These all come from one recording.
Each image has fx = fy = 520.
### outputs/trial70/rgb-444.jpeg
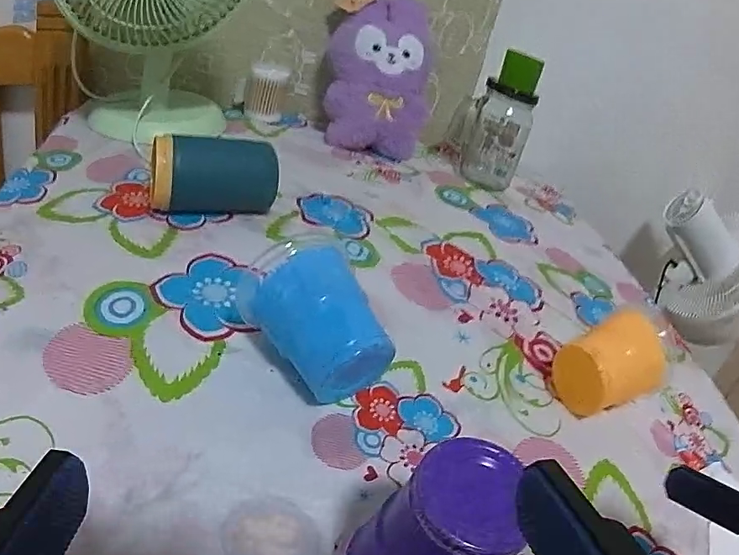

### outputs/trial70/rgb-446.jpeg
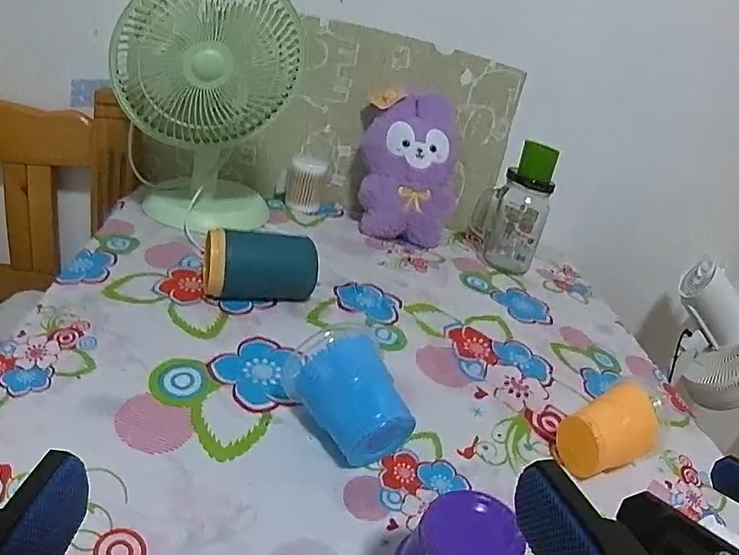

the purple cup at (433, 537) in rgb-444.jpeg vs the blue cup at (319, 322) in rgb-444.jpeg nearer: purple cup
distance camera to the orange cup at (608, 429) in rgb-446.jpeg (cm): 33.6
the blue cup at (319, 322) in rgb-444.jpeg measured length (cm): 8.7
